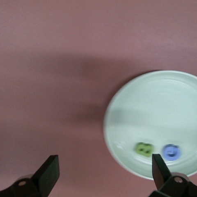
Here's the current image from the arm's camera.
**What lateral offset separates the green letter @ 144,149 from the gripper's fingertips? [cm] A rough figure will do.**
right by 6 cm

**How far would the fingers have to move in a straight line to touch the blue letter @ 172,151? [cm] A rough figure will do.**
17 cm

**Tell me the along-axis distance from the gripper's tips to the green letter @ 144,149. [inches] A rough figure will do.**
5 in

